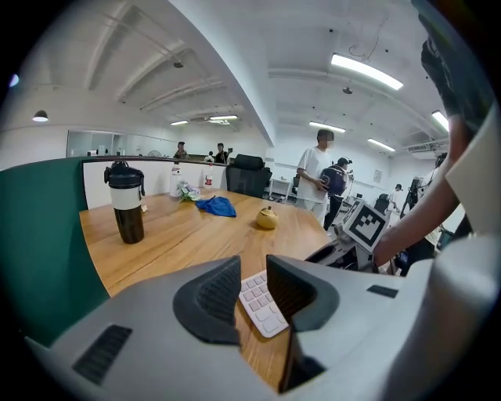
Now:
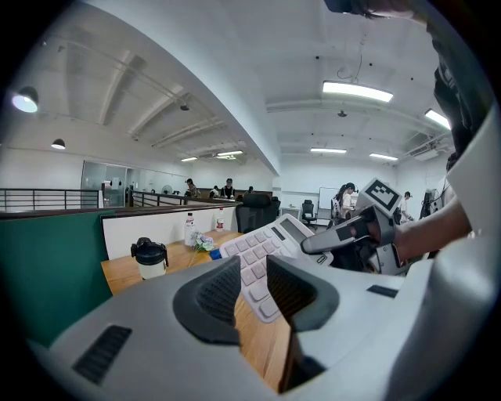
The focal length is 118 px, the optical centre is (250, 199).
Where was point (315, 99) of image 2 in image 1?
[322, 71]
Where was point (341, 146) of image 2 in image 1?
[341, 125]
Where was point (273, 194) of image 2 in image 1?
[266, 164]
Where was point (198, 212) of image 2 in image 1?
[185, 164]
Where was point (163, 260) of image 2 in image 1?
[139, 186]
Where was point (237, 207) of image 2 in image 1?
[228, 167]
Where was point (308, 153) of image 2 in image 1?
[306, 126]
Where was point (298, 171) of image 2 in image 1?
[293, 144]
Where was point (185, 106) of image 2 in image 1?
[179, 63]
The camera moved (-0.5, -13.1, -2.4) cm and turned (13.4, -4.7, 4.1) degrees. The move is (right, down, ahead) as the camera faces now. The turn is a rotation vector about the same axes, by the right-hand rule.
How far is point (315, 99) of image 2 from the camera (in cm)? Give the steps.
Match in image 1: (322, 71)
Lens distortion: too large to triangulate
Depth ≈ 202.1 cm
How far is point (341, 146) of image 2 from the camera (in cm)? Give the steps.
Match in image 1: (341, 125)
Lens distortion: too large to triangulate
Depth ≈ 361.5 cm
